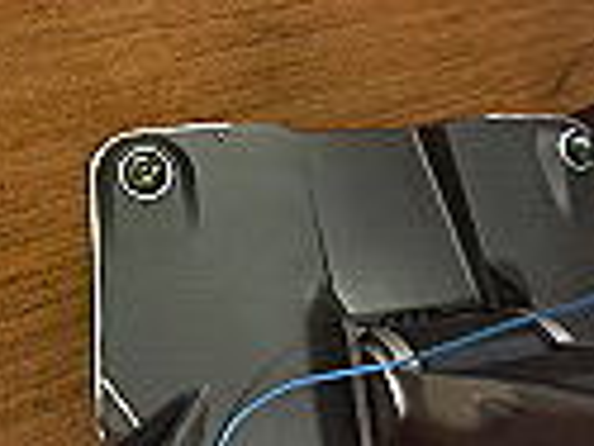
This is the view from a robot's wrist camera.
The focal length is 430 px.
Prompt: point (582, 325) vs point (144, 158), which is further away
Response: point (582, 325)

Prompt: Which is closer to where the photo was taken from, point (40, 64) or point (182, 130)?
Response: point (182, 130)

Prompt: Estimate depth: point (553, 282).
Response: about 54.0 cm

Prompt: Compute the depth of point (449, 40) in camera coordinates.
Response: about 73.7 cm

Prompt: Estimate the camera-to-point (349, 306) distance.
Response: about 46.4 cm

